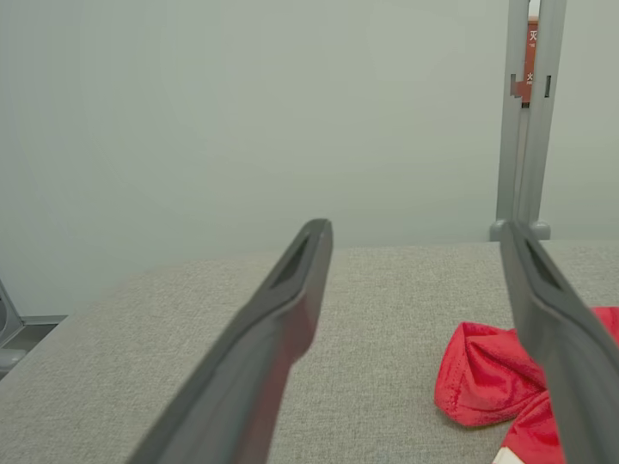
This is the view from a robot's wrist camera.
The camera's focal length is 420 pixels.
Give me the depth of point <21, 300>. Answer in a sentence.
Looking through the camera, point <21, 300> is about 0.970 metres away.
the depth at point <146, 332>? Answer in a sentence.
The range from the camera to point <146, 332> is 0.390 metres.
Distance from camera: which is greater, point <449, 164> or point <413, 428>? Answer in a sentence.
Depth comparison of point <449, 164> and point <413, 428>: the farther is point <449, 164>.
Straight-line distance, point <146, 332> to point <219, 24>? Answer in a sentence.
Measured in 3D, the distance from point <146, 332> to point <219, 24> is 0.473 metres.
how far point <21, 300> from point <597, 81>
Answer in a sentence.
A string stretched from point <21, 300> to point <597, 81> would measure 1.150 metres.
